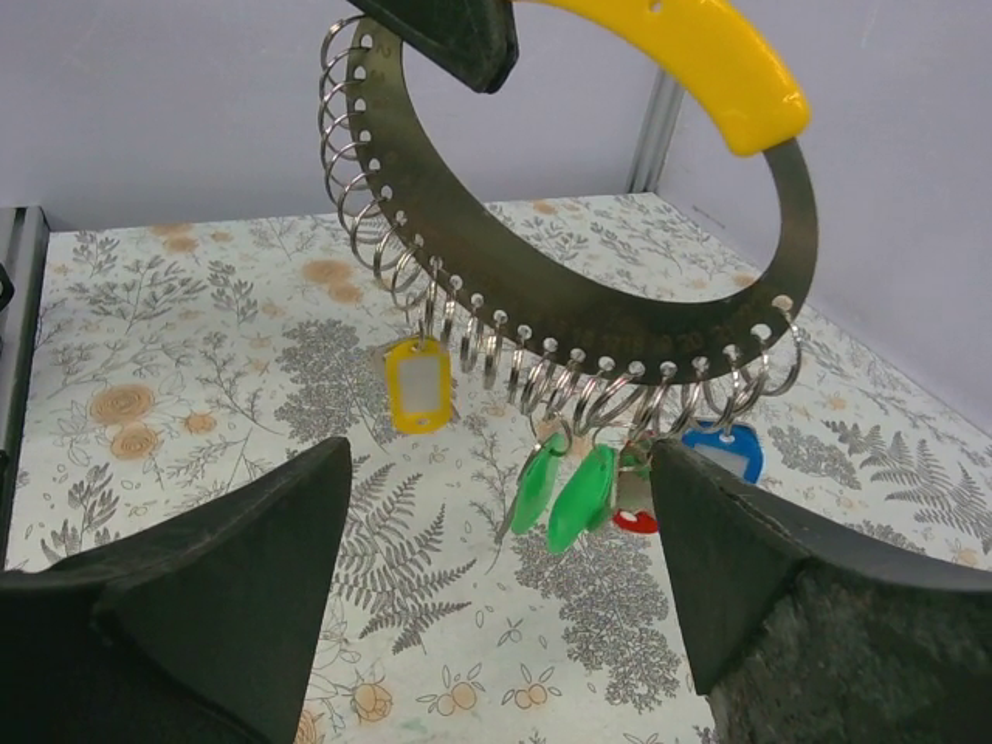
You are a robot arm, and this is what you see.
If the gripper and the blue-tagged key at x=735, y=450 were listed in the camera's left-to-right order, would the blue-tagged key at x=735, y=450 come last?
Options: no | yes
yes
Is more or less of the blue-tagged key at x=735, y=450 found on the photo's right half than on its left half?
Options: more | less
more
